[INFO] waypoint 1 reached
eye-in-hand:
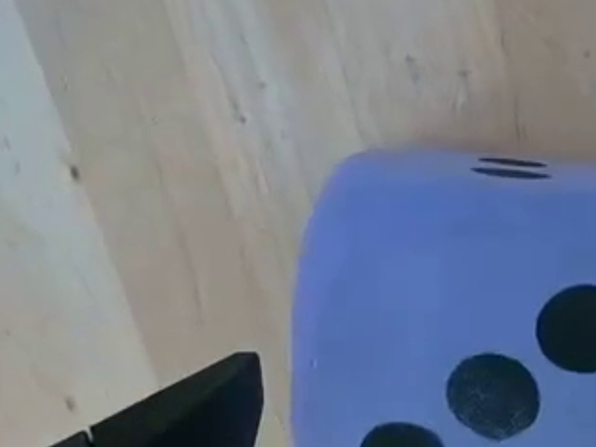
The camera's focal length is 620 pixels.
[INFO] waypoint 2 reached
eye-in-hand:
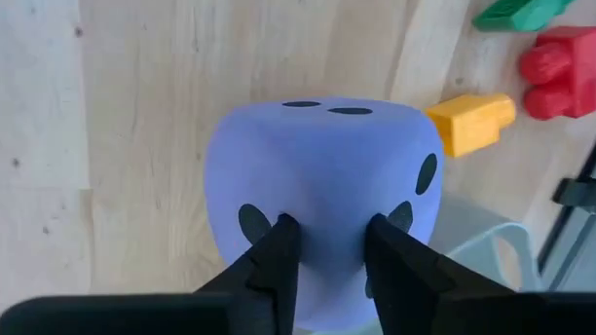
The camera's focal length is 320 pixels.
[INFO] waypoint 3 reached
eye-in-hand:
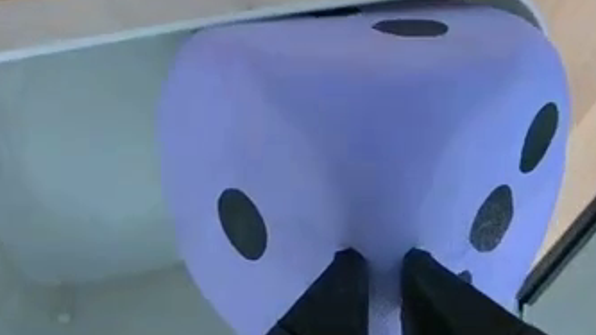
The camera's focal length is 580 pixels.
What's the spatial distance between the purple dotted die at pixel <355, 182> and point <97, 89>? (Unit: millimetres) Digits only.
148
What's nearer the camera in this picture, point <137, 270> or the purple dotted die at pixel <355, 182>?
purple dotted die at pixel <355, 182>
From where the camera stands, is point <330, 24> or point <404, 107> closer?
point <404, 107>
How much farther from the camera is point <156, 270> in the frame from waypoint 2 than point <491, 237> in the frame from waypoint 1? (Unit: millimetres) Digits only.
133
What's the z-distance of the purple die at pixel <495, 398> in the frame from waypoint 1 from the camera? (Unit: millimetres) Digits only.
105
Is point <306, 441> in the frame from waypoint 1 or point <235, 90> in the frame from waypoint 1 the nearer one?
point <306, 441> in the frame from waypoint 1
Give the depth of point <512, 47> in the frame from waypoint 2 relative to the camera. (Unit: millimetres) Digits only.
238
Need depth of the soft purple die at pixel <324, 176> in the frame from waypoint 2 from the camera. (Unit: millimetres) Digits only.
95
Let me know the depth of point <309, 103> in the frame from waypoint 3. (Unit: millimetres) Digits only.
114
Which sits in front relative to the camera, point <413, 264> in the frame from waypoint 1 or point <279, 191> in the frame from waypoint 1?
point <413, 264> in the frame from waypoint 1
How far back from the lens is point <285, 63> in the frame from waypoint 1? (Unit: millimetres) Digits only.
188
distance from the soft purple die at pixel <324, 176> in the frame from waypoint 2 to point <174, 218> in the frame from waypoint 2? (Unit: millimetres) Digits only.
161
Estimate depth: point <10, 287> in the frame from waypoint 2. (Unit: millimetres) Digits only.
209
